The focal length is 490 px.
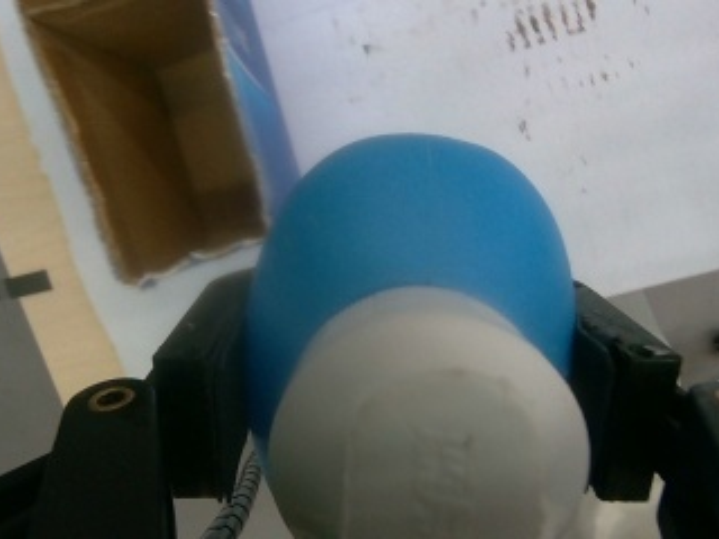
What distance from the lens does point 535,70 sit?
0.403m

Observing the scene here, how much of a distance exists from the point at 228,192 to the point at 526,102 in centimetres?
26.3

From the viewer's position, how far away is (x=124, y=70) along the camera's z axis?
1.126 ft

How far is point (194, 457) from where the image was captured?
7.4cm

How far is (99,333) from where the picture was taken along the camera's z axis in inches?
18.34

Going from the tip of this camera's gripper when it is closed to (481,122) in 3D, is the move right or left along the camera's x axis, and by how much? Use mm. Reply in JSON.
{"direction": "right", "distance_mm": 96}

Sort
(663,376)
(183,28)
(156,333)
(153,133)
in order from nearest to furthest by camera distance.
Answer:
(663,376) → (183,28) → (153,133) → (156,333)

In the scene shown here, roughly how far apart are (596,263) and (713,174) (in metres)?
0.119

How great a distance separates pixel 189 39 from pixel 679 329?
3.848ft

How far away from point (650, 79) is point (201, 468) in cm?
46.0

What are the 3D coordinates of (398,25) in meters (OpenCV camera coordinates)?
(0.032, -0.199, 0.398)

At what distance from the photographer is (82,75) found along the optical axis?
0.933 ft

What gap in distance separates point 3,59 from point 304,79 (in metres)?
0.271

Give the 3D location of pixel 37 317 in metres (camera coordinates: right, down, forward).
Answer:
(-0.321, 0.048, 0.472)

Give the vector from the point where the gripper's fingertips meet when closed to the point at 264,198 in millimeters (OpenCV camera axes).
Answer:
(-58, -46, 152)

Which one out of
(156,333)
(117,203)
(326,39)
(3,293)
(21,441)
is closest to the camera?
(117,203)

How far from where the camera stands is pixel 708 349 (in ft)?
3.672

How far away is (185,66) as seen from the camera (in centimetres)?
40.4

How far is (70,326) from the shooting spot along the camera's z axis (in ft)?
1.539

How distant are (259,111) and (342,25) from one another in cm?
14.6

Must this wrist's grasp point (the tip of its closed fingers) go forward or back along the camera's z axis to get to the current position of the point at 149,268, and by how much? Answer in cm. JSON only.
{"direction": "forward", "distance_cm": 18.1}

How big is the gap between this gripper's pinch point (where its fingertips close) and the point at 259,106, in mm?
234

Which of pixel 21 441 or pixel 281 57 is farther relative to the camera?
pixel 21 441

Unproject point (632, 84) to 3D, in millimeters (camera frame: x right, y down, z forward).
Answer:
(224, -152, 405)

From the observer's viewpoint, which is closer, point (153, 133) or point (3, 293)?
point (153, 133)

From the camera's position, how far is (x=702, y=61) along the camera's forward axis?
15.77 inches

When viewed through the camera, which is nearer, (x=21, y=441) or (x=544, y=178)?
(x=544, y=178)
